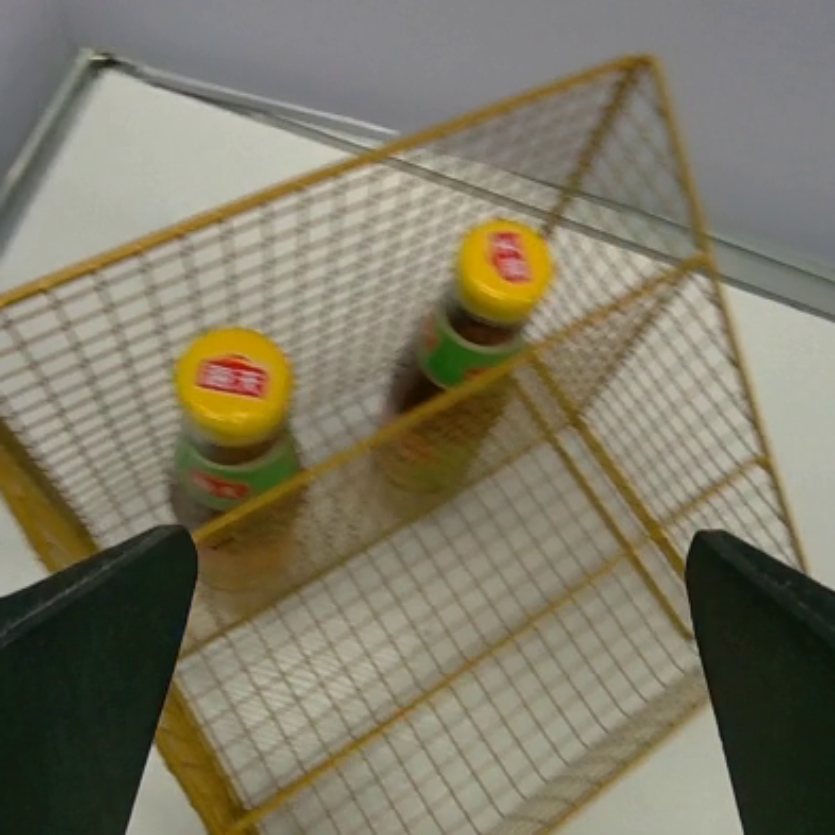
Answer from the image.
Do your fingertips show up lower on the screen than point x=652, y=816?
No.
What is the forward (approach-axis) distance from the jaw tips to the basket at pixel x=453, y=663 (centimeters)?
11.3 cm from the fingertips.
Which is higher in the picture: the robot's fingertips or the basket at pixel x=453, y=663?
In the picture, the robot's fingertips appear higher than the basket at pixel x=453, y=663.
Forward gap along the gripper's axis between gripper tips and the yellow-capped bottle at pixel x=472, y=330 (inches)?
Approximately 5.7 in.
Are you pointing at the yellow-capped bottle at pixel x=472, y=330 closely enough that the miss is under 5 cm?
No
